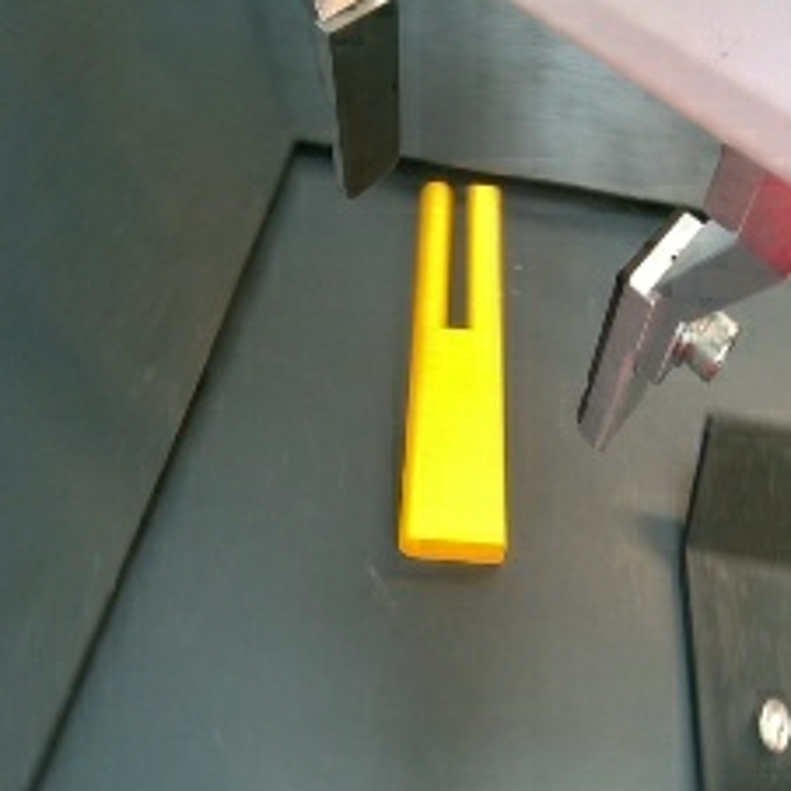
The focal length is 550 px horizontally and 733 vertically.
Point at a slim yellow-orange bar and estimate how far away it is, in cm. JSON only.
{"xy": [453, 484], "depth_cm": 20.8}
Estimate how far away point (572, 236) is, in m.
0.292
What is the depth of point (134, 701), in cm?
18.5
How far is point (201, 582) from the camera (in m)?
0.203
